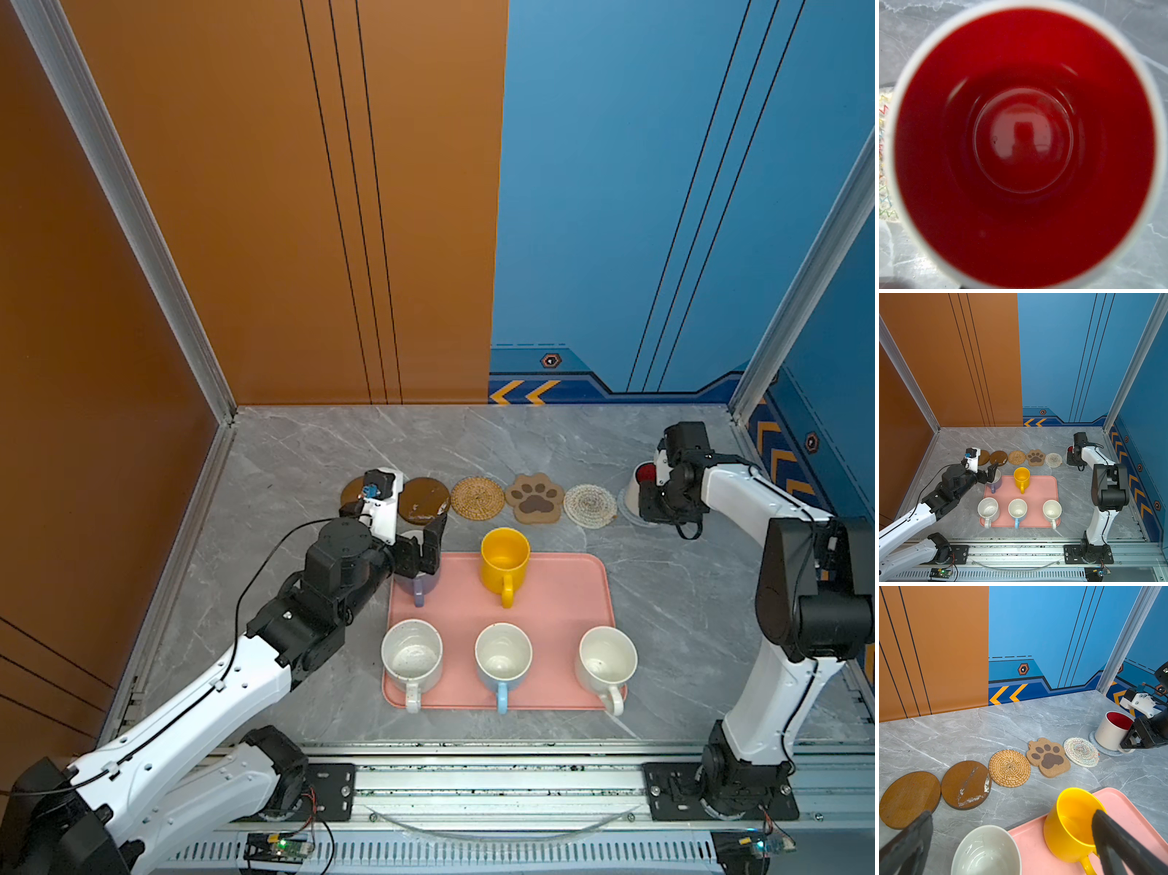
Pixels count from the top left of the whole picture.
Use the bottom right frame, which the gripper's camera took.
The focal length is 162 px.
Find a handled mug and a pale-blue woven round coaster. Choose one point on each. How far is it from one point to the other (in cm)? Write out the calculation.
Handled mug: pixel (1110, 734), depth ~ 45.8 cm
Pale-blue woven round coaster: pixel (1106, 752), depth ~ 48.6 cm
Offset in the image plane ~ 5.2 cm
Depth offset = 48.6 - 45.8 = 2.8 cm
Total distance = sqrt(offset in the image plane**2 + depth offset**2) = sqrt(5.2**2 + 2.8**2) = 5.9 cm
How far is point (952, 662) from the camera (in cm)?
49.0
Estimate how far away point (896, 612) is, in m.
0.374
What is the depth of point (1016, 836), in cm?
30.4
